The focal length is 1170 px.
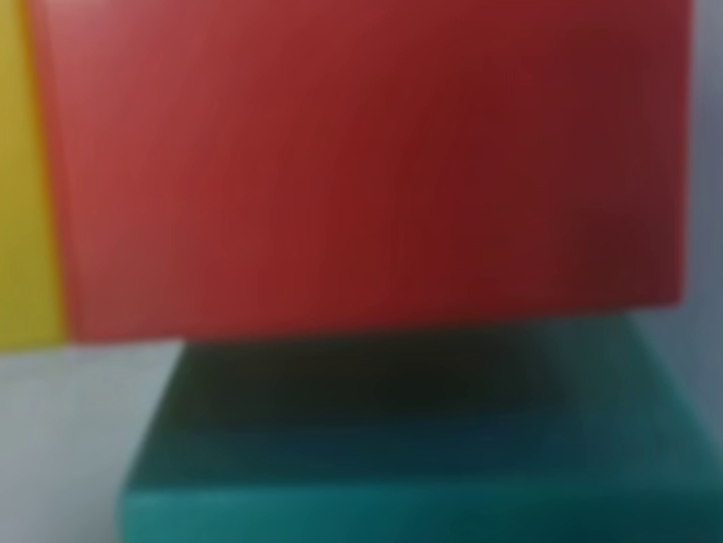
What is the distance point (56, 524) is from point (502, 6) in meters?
0.069

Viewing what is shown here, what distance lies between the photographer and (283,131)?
7.1 centimetres

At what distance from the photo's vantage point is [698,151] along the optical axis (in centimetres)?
11.0

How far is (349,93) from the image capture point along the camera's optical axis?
0.071 meters

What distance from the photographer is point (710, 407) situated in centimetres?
11.6

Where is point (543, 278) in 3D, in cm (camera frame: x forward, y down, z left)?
(7.4, 0.0, -1.2)

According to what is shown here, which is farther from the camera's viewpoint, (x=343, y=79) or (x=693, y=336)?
(x=693, y=336)

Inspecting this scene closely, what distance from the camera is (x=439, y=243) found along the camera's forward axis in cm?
7.3

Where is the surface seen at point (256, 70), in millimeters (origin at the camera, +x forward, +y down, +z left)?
(70, -12, 6)

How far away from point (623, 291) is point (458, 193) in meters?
0.013

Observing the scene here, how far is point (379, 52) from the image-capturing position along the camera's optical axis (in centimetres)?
7.0

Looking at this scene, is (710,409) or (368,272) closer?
(368,272)

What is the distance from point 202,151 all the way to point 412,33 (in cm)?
1.4

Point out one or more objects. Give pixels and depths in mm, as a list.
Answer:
- red cube (360,77): 70 mm

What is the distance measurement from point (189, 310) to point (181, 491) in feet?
0.048

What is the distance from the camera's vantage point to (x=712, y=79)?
108 millimetres

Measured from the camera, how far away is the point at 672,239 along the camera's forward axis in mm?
74
